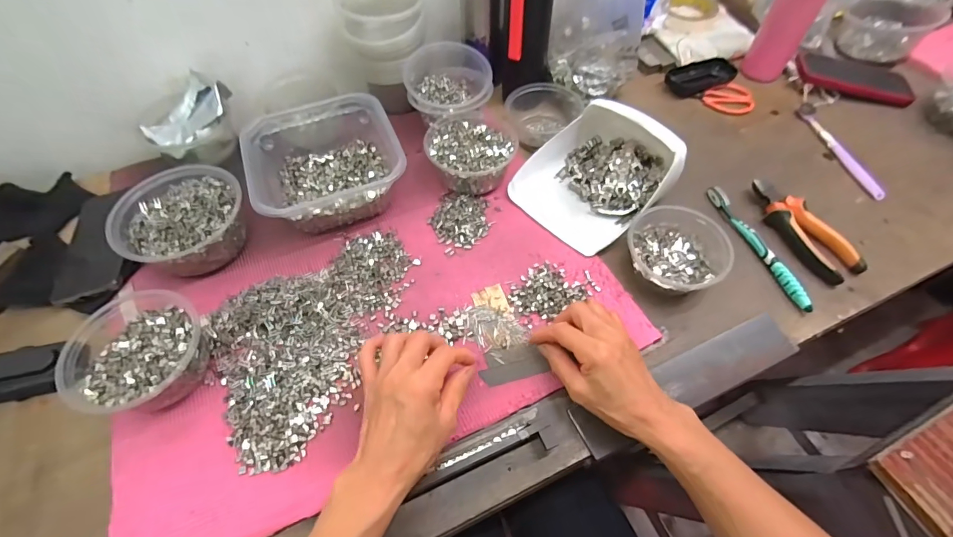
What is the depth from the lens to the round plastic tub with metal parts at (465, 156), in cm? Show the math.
Edge pixels: (422, 146), (518, 146)
Actual size across the view ≈ 12.6 cm
Apparent size = 518 - 422 = 96 px
Focal length ≈ 420 px
Depth = focal length * actual size / apparent size = 420 * 12.6 / 96 = 55.1 cm
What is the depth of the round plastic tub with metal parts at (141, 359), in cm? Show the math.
Edge pixels: (58, 356), (209, 355)
Actual size across the view ≈ 14.5 cm
Apparent size = sqrt((209 - 58)^2 + (356 - 355)^2) = 151 px
Depth = focal length * actual size / apparent size = 420 * 14.5 / 151 = 40.3 cm
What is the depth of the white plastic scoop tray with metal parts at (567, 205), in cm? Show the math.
Edge pixels: (542, 226), (656, 120)
Actual size across the view ≈ 19.2 cm
Apparent size = sqrt((656 - 542)^2 + (226 - 120)^2) = 156 px
Depth = focal length * actual size / apparent size = 420 * 19.2 / 156 = 51.7 cm
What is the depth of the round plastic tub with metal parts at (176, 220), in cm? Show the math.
Edge pixels: (105, 224), (245, 224)
Actual size across the view ≈ 16.2 cm
Apparent size = 245 - 105 = 140 px
Depth = focal length * actual size / apparent size = 420 * 16.2 / 140 = 48.6 cm
